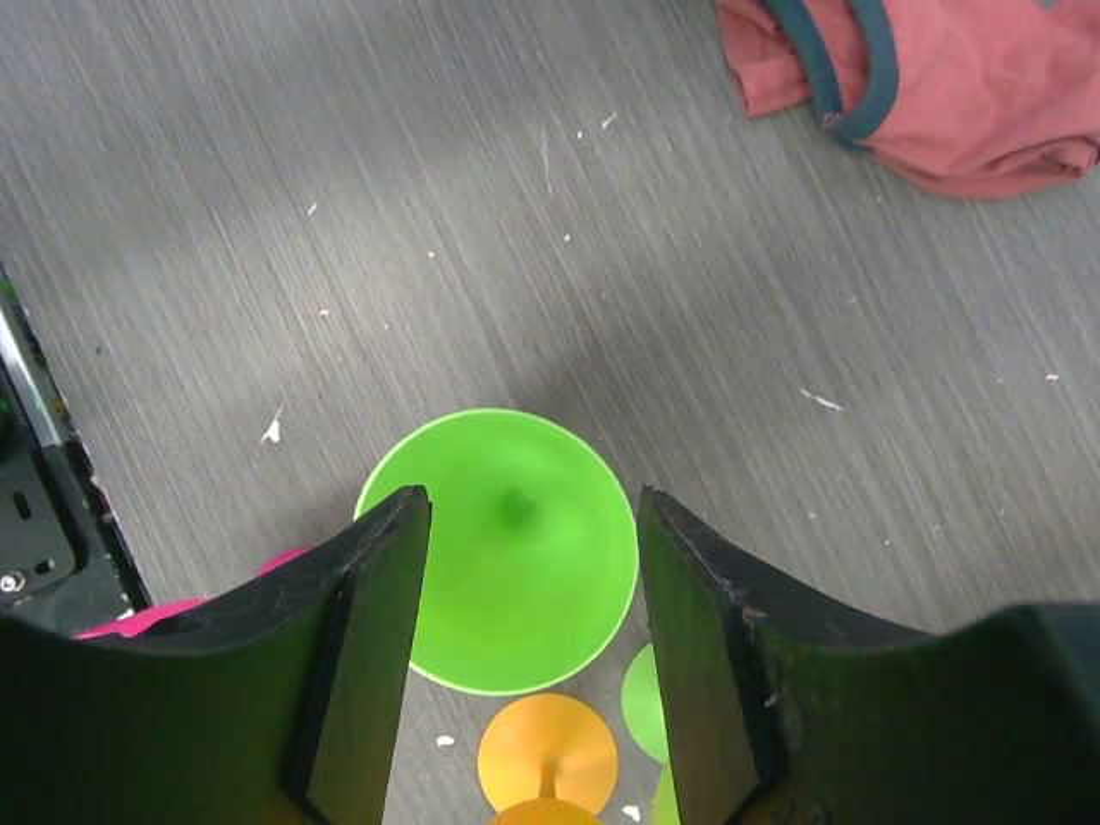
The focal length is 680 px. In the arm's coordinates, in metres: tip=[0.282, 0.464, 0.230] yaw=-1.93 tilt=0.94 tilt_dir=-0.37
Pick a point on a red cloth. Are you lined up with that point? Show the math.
Red cloth: pixel (994, 116)
Going straight down, the gripper lands at: (533, 479)
Error right in the image: about 0.228 m
Error up in the image: about 0.180 m
Image right, in the arm's axes = (cos(yaw), sin(yaw)) = (cos(-1.93), sin(-1.93)) = (-0.352, -0.936)
Image up, in the arm's axes = (-sin(yaw), cos(yaw)) = (0.936, -0.352)
Move = error right * image right + error up * image up = 0.228 * (-0.352, -0.936) + 0.180 * (0.936, -0.352) = (0.088, -0.277) m
New position = tip + move = (0.282, 0.464) + (0.088, -0.277) = (0.370, 0.187) m
Length of the move = sqrt(0.088^2 + (-0.277)^2) = 0.291 m
Lined up (within 0.02 m)? 0.291 >= 0.02, so no
